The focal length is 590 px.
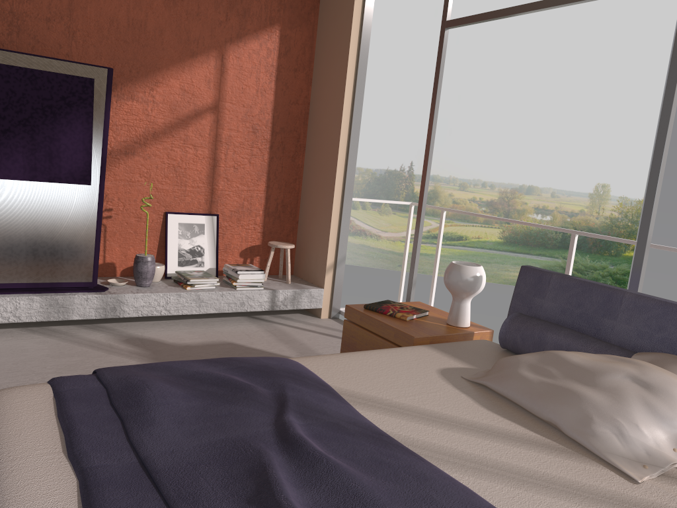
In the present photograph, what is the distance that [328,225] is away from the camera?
5.10m

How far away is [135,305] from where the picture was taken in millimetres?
4297

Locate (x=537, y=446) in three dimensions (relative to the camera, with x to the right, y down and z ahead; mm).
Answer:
(612, 592, 1800)

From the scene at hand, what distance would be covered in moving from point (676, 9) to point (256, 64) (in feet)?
66.1

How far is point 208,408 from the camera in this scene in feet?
5.75

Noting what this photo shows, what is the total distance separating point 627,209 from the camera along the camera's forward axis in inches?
819

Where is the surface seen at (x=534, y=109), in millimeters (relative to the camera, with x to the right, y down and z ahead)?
(6938, -5113, 20750)

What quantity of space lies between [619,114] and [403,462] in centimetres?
2184

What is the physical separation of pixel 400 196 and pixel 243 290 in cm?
1744

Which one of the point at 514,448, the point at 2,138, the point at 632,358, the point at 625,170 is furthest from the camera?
the point at 625,170

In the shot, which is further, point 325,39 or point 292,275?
point 292,275

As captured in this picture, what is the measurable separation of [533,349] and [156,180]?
336 cm

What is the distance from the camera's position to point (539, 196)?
2112 cm

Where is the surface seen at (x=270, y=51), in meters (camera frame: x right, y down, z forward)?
(-0.59, -1.76, 5.10)

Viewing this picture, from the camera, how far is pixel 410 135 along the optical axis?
21.4 meters

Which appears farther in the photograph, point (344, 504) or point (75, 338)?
point (75, 338)

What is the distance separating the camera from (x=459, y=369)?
245 cm

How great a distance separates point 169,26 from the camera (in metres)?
4.62

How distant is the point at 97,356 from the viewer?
12.2 ft

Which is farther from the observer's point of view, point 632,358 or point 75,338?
point 75,338

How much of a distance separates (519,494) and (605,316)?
129cm

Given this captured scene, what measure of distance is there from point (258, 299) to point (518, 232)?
18111mm

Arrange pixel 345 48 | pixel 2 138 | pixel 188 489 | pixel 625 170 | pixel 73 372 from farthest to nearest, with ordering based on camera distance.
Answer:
pixel 625 170 > pixel 345 48 > pixel 2 138 > pixel 73 372 > pixel 188 489
